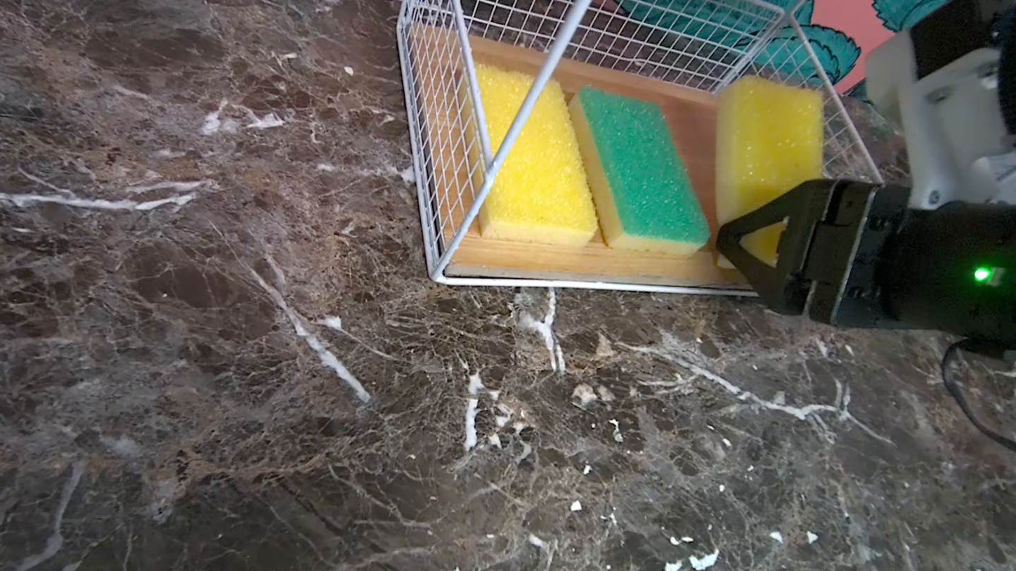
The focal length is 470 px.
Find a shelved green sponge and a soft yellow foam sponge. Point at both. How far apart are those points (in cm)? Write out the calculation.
Shelved green sponge: pixel (652, 217), depth: about 31.6 cm
Soft yellow foam sponge: pixel (769, 118), depth: about 31.0 cm
Gap across the image: about 9.5 cm
Depth gap = 31.6 - 31.0 = 0.6 cm
Straight-line distance = sqrt(gap across the image^2 + depth gap^2) = sqrt(9.5^2 + 0.6^2) = 9.5 cm
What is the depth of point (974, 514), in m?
0.335
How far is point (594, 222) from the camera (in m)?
0.295
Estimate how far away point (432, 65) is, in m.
0.319
